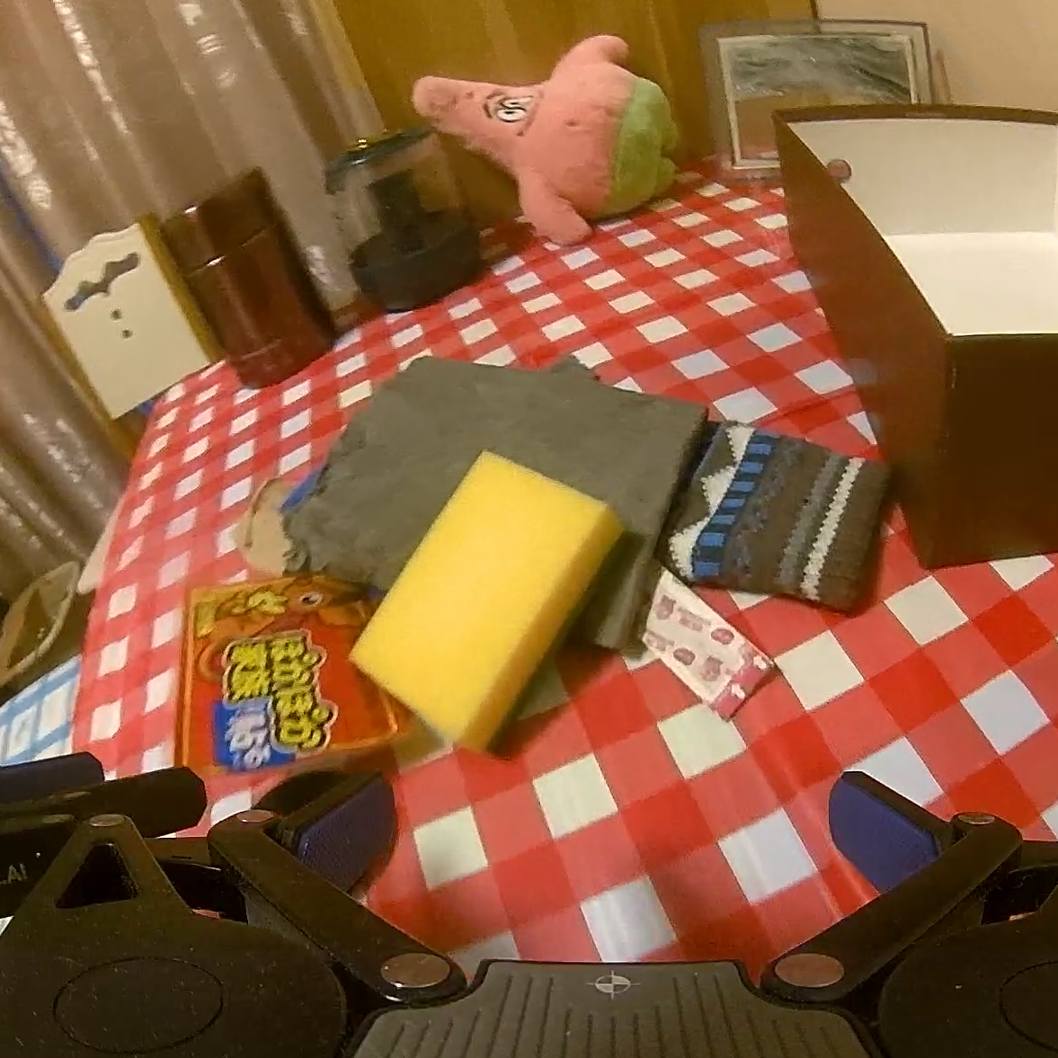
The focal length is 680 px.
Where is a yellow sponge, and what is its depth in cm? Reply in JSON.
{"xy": [488, 597], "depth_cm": 25.8}
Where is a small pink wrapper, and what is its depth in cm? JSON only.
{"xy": [704, 655], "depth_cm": 26.4}
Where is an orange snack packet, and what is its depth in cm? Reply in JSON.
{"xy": [286, 682], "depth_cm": 27.4}
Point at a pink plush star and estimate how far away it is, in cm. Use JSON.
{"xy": [560, 134], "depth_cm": 46.9}
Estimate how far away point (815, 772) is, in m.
0.232
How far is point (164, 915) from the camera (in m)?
0.056
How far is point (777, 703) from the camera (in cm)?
25.2
